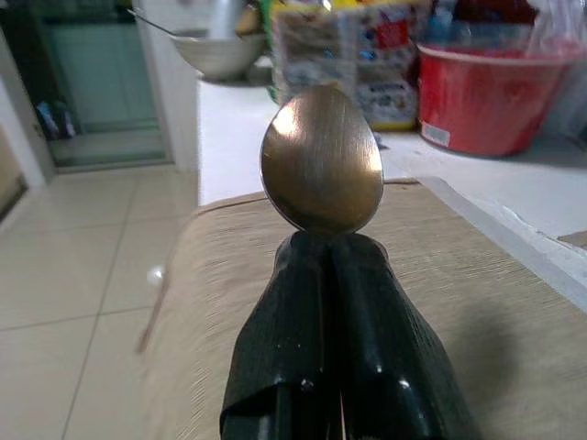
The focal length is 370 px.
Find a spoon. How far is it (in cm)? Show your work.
Position in the image: (321, 159)
Edges: (271, 199), (371, 132)
Span in pixels = √((371 − 271)² + (199 − 132)²) = 120 px
Actual span ≈ 4.3 cm
Distance = focal length × actual span / span in pixels = 370 × 4.3 / 120 = 13.3 cm
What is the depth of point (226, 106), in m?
0.446
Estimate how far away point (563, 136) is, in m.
0.335
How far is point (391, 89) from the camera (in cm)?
34.7
